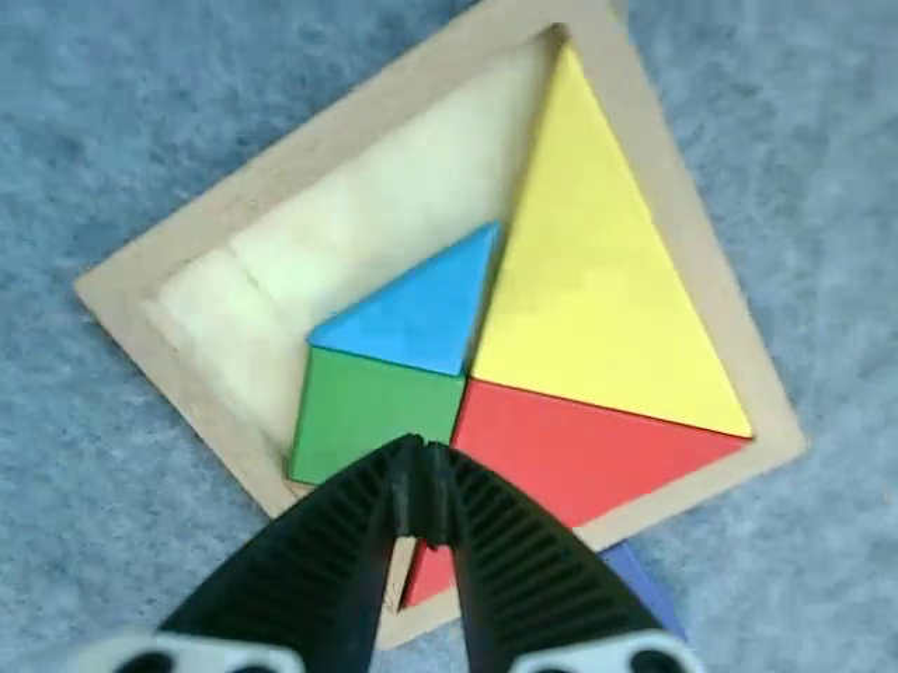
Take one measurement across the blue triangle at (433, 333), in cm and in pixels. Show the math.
Physical span ≈ 2.5 cm
Endpoints: (399, 276), (458, 373)
Span in the image = √((458 - 399)² + (373 - 276)²) = 114 px
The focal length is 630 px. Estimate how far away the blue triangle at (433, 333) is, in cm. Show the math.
Depth = focal length × physical span / span in the image = 630 × 2.5 / 114 = 13.8 cm
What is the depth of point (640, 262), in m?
0.13
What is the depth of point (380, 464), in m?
0.11
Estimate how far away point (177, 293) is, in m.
0.14
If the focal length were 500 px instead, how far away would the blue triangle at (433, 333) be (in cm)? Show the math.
Depth = focal length × physical span / span in the image = 500 × 2.5 / 114 = 11.0 cm
